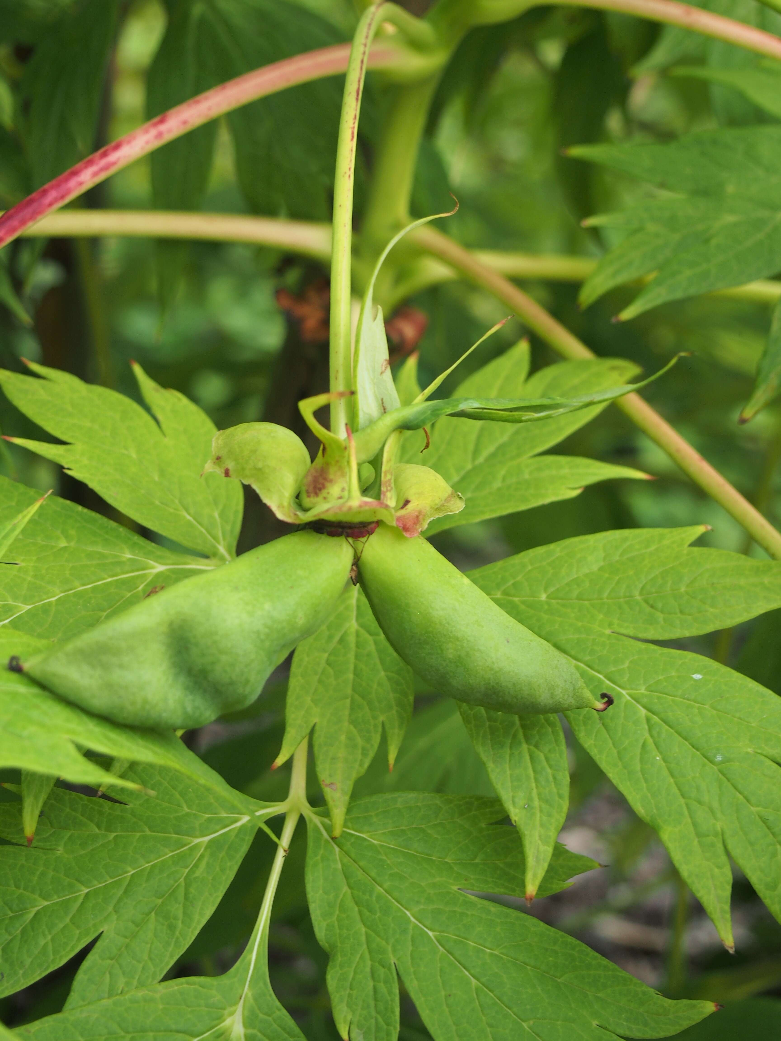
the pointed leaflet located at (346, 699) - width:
0.8 inches
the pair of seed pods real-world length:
2.7 inches
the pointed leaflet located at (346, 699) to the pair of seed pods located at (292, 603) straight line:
1.7 inches
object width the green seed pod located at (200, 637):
0.7 inches
